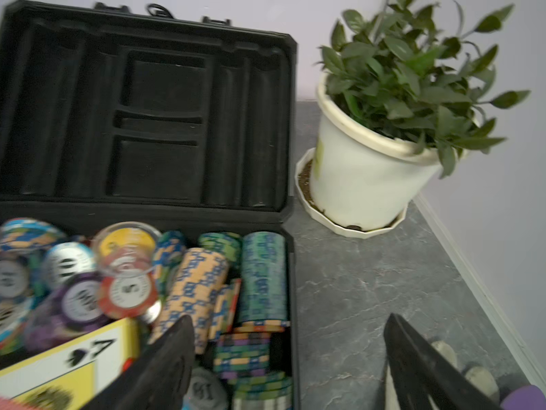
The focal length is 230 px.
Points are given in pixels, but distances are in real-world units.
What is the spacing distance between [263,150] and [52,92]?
0.237m

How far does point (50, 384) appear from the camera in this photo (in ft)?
0.497

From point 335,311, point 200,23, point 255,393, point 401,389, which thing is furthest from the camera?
point 200,23

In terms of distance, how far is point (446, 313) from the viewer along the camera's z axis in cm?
25.2

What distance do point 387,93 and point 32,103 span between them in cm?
35.4

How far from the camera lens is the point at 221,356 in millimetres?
161

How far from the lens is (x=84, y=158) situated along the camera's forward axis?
262 mm

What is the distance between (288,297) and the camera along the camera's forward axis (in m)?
0.191

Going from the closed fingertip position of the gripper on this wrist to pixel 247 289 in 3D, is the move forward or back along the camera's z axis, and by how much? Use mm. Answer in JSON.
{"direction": "forward", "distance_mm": 89}

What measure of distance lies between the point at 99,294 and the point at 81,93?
0.223 metres

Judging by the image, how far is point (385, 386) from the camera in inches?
8.27

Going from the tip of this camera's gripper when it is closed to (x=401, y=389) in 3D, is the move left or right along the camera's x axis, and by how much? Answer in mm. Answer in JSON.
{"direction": "right", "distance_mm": 37}

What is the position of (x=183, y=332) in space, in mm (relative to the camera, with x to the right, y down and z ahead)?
(-35, 47, 93)

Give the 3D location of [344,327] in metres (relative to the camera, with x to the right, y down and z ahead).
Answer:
(0.074, 0.117, 0.234)

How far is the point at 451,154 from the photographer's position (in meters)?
0.166

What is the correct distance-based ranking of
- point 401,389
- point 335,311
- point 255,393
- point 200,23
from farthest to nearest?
1. point 200,23
2. point 335,311
3. point 255,393
4. point 401,389

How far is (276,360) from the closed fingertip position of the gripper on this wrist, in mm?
95

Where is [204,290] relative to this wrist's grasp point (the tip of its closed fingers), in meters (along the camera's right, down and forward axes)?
(-0.058, 0.012, 0.085)

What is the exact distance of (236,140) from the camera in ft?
0.908

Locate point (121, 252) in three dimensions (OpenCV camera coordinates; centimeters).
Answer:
(-12.2, 3.6, 19.6)

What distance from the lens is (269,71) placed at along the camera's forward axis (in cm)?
29.8

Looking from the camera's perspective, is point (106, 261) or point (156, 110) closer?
point (106, 261)

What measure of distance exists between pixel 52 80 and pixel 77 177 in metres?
0.105

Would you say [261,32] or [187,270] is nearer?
[187,270]

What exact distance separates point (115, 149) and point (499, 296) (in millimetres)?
480

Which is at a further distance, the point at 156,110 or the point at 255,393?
the point at 156,110
